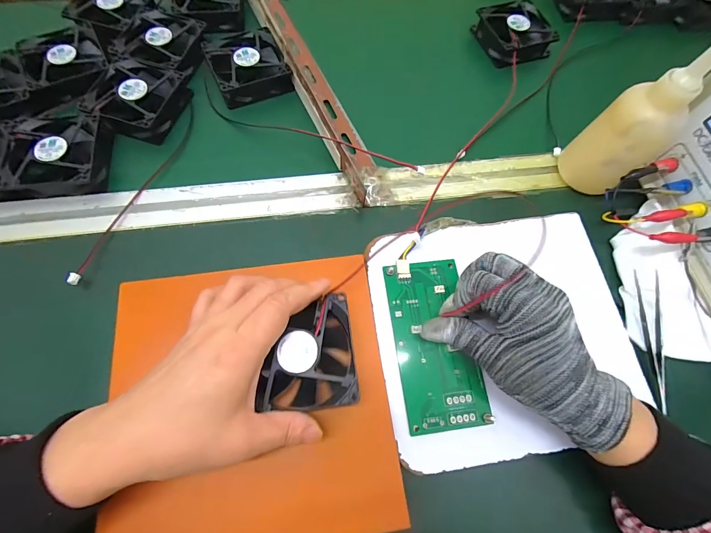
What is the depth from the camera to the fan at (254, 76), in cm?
38.7
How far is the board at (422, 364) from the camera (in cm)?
27.6
